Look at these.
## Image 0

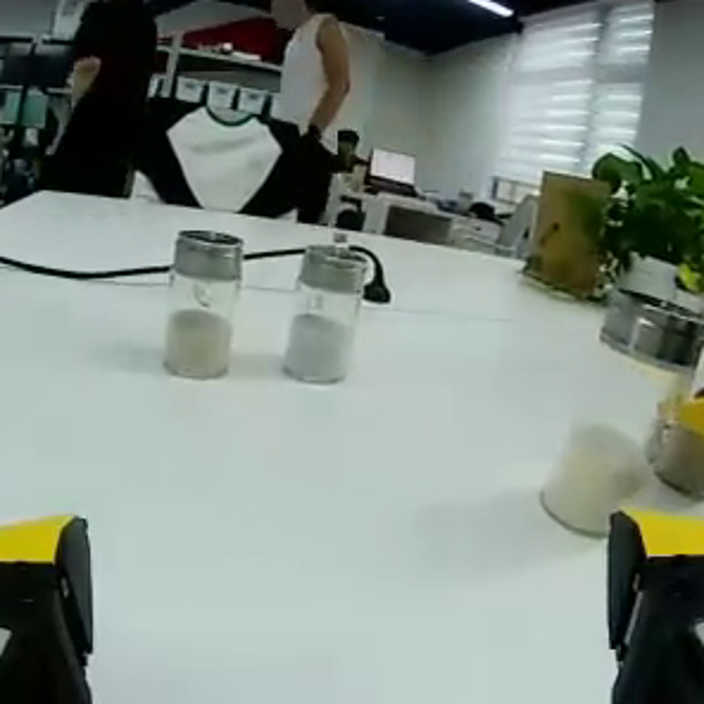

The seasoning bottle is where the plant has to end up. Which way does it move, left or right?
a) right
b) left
b
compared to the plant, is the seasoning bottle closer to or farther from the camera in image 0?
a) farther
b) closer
b
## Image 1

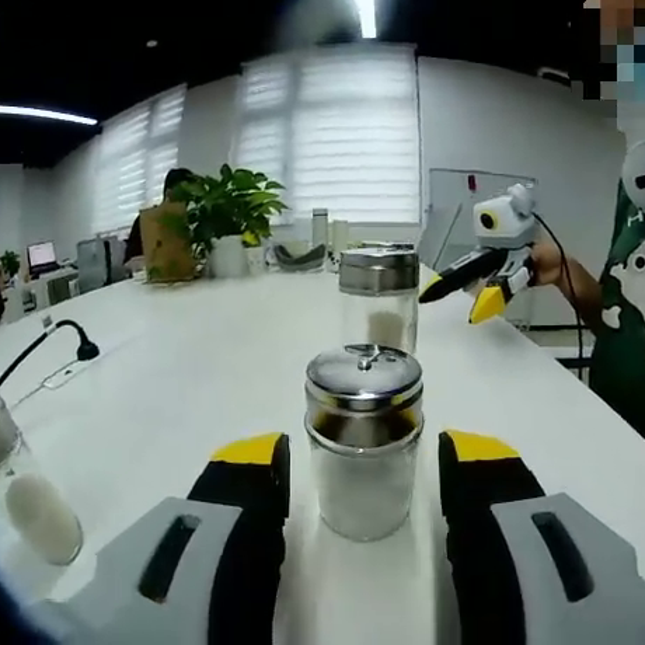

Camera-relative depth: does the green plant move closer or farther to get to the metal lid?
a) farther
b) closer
b
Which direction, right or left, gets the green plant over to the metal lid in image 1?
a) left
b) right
b
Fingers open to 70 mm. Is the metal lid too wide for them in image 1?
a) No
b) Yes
a
